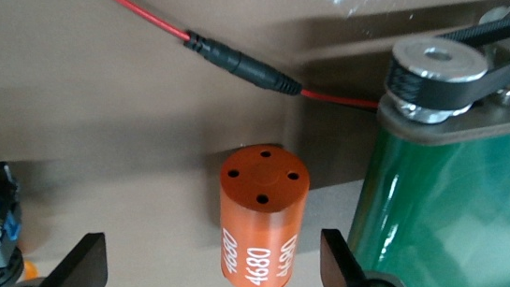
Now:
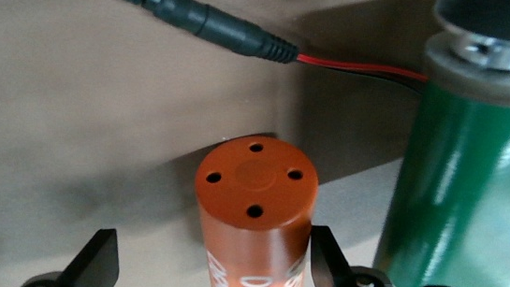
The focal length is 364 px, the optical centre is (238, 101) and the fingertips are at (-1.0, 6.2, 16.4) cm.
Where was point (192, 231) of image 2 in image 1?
[210, 215]
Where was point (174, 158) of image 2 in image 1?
[204, 156]
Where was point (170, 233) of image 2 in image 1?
[193, 214]
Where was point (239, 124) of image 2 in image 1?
[254, 135]
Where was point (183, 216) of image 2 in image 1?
[206, 201]
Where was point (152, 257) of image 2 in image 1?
[175, 232]
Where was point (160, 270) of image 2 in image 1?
[180, 244]
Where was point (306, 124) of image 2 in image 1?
[304, 140]
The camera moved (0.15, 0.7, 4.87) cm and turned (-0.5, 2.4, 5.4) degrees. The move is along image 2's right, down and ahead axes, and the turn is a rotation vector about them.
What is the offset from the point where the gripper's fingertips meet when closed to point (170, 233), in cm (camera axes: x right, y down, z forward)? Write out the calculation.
In image 1: (193, 214)
Lens distortion: small
Corrected for the turn = (193, 214) rotated by (0.5, -2.4, -5.4) degrees = (188, 216)
Shift in x = 188 − 170 = 18 px
Pixels from centre = 188 − 238 = -50 px
Depth = (focal length × move right − pixels from centre × move ahead) ÷ shift = (364 × 0.15 − (-50) × 4.87) ÷ 18 = (54.6 − (-243.5)) ÷ 18 = 298.1 ÷ 18 = 16.6 cm
Right of the camera = (x − centre x) × depth ÷ focal length = (170 − 238) × 16.6 ÷ 364 = -3.1 cm
Down from the camera = (y − centre y) × depth ÷ focal length = (233 − 101) × 16.6 ÷ 364 = 6.0 cm
Offset = (right, down, depth) − fingertips = (-3.1, 6.0, 16.6) − (-1.0, 6.2, 16.4) = (-2.1, -0.2, 0.2) cm
If I closed now, would that point be between the fingertips? maybe
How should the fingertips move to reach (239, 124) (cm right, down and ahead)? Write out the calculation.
In image 1: (254, 135)
Lens distortion: small
Corrected for the turn = (254, 135) rotated by (0.5, -2.4, -5.4) degrees = (242, 131)
Shift in y = 131 − 124 = 7 px, too small to triangulate
Depth by eye ≈ 14.6 cm
Right of the camera = (x − centre x) × depth ÷ focal length = (239 − 238) × 14.6 ÷ 364 = 0.0 cm
Down from the camera = (y − centre y) × depth ÷ focal length = (124 − 101) × 14.6 ÷ 364 = 0.9 cm
Offset = (right, down, depth) − fingertips = (0.0, 0.9, 14.6) − (-1.0, 6.2, 16.4) = (1.0, -5.3, -1.8) cm
If I closed now, would that point be between the fingertips? no
